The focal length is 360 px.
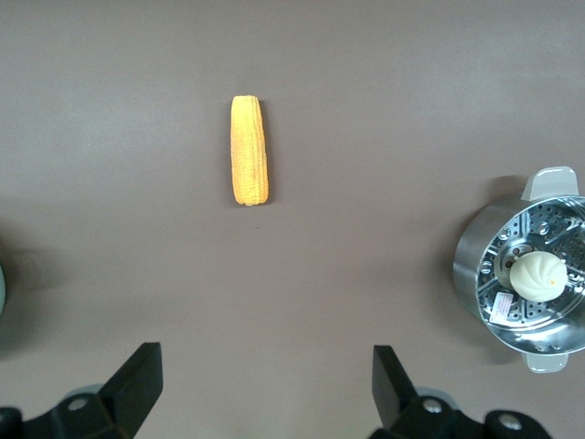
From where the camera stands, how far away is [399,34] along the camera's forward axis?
0.52m

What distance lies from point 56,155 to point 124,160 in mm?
104

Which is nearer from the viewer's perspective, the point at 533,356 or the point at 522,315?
the point at 533,356

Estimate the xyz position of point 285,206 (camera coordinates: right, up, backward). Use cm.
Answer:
(-1.0, 2.0, -56.7)

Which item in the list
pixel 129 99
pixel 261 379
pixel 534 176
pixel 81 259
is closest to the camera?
pixel 534 176

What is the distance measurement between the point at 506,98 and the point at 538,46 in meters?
0.08

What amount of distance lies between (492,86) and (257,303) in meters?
0.50

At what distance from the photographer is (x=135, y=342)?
1.995ft

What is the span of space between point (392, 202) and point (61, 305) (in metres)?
0.57

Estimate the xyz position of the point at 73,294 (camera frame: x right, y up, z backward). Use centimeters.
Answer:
(-36.1, -12.4, -59.1)

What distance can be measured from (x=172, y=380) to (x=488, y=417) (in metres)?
0.63

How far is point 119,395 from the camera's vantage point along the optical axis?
0.371ft

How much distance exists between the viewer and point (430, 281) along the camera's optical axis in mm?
591

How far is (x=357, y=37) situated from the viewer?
521 millimetres

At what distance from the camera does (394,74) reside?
531 millimetres

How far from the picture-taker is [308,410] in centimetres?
63.5

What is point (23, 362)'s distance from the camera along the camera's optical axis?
61.3 centimetres

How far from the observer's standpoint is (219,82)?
531 mm

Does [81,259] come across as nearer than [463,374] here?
Yes

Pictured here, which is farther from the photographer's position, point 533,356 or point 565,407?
point 565,407

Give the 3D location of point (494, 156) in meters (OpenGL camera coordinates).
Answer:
(0.313, 0.097, -0.554)

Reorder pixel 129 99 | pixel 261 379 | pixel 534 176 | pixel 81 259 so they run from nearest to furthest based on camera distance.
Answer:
pixel 534 176
pixel 129 99
pixel 81 259
pixel 261 379

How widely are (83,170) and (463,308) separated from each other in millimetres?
654
